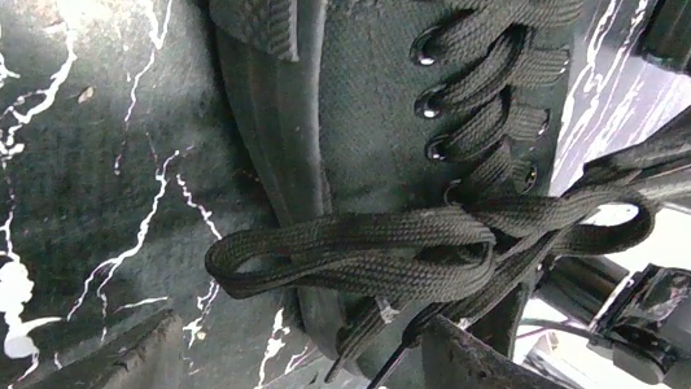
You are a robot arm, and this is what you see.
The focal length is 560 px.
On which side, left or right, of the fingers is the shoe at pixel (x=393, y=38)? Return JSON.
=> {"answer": "right"}
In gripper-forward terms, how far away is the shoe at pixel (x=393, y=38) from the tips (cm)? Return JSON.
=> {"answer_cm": 2.2}
